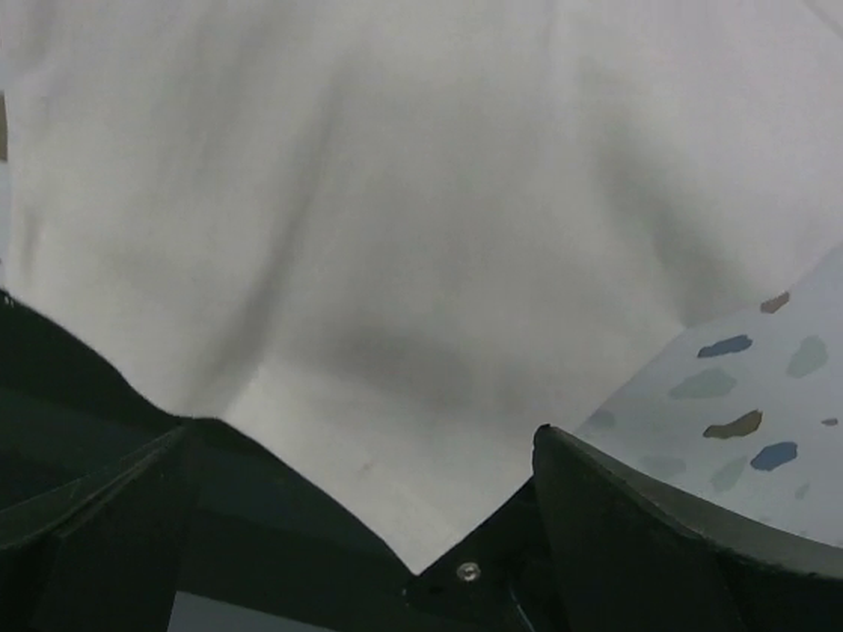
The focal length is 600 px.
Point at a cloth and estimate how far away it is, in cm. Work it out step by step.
Pixel: (404, 225)
Edges: (6, 285), (789, 285)
Size in the image = 789 - 6 = 783 px
Physical size ≈ 24.0 cm
Distance from the camera = focal length * physical size / size in the image = 600 * 24.0 / 783 = 18.4 cm
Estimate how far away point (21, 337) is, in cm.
19.1
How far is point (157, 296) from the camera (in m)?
0.185
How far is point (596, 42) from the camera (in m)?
0.146
